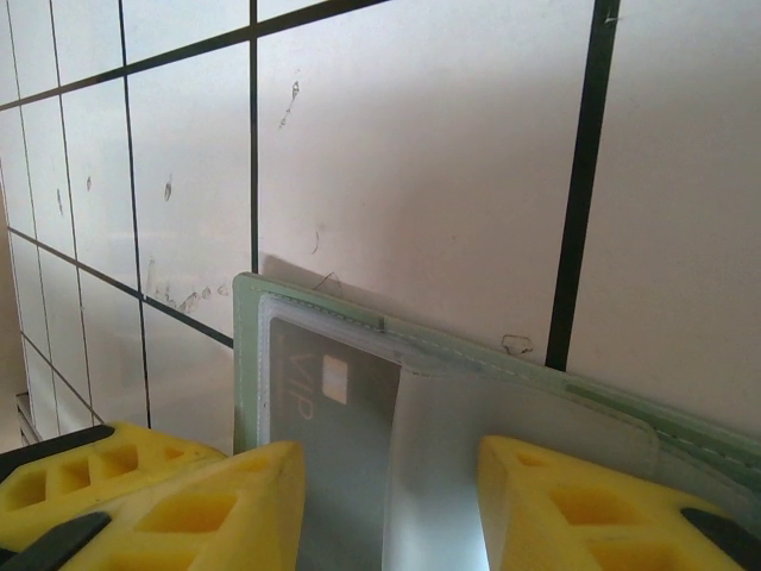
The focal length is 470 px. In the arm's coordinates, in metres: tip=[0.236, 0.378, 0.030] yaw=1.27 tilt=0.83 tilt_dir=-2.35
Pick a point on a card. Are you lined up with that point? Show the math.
Card: pixel (339, 428)
Going straight down, the gripper lands at: (425, 445)
Offset right in the image ≈ -0.028 m
Offset up in the image ≈ -0.004 m
Image right, in the arm's axes = (cos(yaw), sin(yaw)) = (cos(1.27), sin(1.27)) = (0.296, 0.955)
Image up, in the arm's axes = (-sin(yaw), cos(yaw)) = (-0.955, 0.296)
Move = offset right × image right + offset up × image up = -0.028 × (0.296, 0.955) + (-0.004) × (-0.955, 0.296) = (-0.004, -0.028) m
Goal = tip + move = (0.236, 0.378) + (-0.004, -0.028) = (0.232, 0.350) m
Length of the move = √((-0.004)² + (-0.028)²) = 0.028 m
Lined up (within 0.02 m)? 0.028 ≥ 0.02, so no
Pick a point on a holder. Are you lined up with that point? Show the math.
Holder: pixel (244, 357)
Going straight down, the gripper lands at: (425, 445)
Offset right in the image ≈ -0.072 m
Offset up in the image ≈ 0.008 m
Image right, in the arm's axes = (cos(yaw), sin(yaw)) = (cos(1.27), sin(1.27)) = (0.296, 0.955)
Image up, in the arm's axes = (-sin(yaw), cos(yaw)) = (-0.955, 0.296)
Move = offset right × image right + offset up × image up = -0.072 × (0.296, 0.955) + 0.008 × (-0.955, 0.296) = (-0.029, -0.066) m
Goal = tip + move = (0.236, 0.378) + (-0.029, -0.066) = (0.207, 0.312) m
Length of the move = √((-0.029)² + (-0.066)²) = 0.072 m
Lined up (within 0.02 m)? 0.072 ≥ 0.02, so no
